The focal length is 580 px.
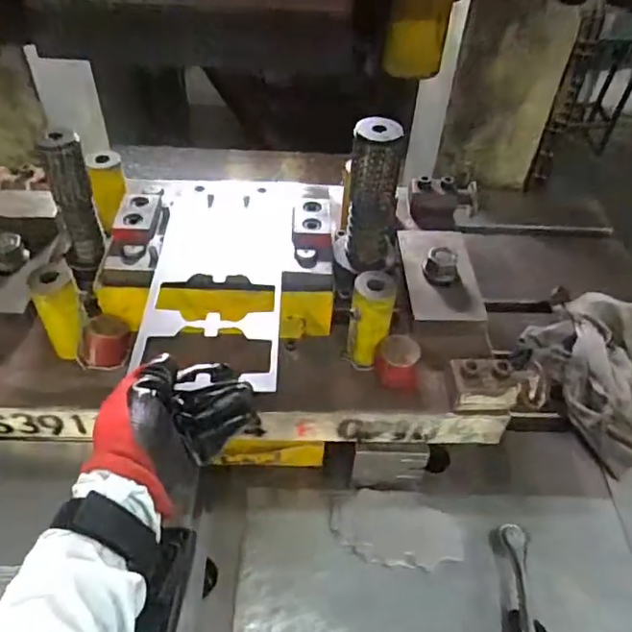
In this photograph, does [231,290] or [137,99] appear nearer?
[231,290]

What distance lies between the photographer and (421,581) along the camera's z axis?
57.7cm

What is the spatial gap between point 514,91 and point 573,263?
11.84 inches

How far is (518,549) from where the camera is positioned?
0.58 metres

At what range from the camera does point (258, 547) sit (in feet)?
1.96

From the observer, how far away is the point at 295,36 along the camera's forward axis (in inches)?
80.83

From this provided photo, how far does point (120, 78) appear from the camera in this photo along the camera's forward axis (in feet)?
6.91

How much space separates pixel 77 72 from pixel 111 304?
72.7cm

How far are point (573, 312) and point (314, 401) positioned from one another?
40.4 cm

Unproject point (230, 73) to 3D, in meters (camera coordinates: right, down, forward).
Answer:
(-0.321, -0.917, 2.204)

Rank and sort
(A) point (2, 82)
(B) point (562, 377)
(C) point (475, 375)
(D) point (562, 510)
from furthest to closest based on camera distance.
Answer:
(A) point (2, 82) > (B) point (562, 377) > (D) point (562, 510) > (C) point (475, 375)

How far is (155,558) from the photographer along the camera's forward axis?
370 mm

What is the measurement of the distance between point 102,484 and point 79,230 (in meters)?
0.33

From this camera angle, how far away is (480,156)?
1033mm

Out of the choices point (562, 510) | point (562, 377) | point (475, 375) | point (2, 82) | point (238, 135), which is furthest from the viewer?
point (238, 135)

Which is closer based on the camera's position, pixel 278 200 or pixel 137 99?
pixel 278 200

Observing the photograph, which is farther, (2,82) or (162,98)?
(162,98)

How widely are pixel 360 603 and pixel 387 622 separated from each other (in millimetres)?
30

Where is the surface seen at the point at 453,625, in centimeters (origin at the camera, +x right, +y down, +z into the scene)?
(13.1, 29.4, 55.3)

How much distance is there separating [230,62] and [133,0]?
15.19 inches

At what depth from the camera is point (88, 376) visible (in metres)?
0.59

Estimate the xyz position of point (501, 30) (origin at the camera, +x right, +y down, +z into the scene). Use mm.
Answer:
(281, -432, 882)

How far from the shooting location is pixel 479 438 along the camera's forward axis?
58.9 centimetres
